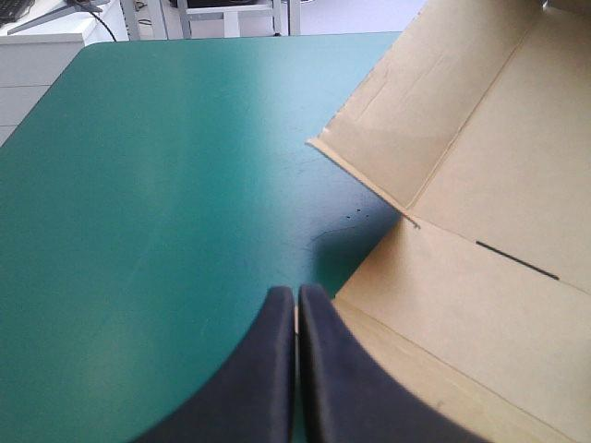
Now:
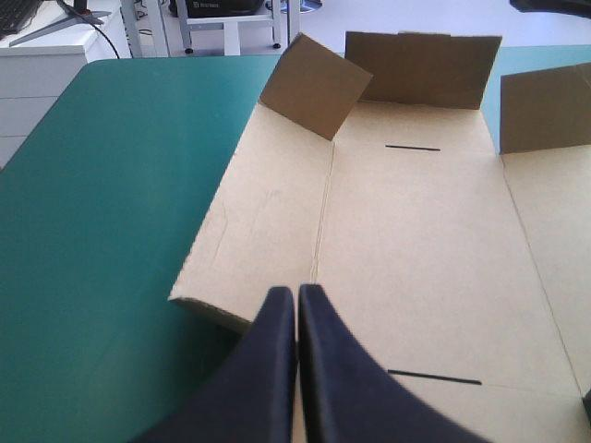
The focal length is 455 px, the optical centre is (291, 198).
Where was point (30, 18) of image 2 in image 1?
[29, 7]
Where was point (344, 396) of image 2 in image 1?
on the gripper
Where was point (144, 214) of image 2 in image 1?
[144, 192]
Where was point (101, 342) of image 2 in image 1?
[100, 317]
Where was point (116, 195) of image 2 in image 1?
[116, 173]
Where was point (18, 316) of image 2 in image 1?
[17, 291]
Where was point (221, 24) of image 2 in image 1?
[221, 14]
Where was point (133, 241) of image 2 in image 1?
[133, 218]
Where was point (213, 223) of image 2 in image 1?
moved
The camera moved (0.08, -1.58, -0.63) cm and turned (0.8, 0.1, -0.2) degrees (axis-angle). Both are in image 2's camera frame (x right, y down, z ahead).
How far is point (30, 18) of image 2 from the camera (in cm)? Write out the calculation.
In image 1: (29, 7)
Lens distortion: small
With the camera's turn undone = (29, 7) rotated by (-0.8, -0.1, 0.2) degrees = (30, 13)
Parallax in y = 13 − 18 = -5 px, too small to triangulate
Depth by eye ≈ 150.5 cm
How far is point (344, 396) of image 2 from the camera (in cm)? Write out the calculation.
In image 1: it moves with the camera, so can't triangulate
Depth by eye ≈ 6.9 cm
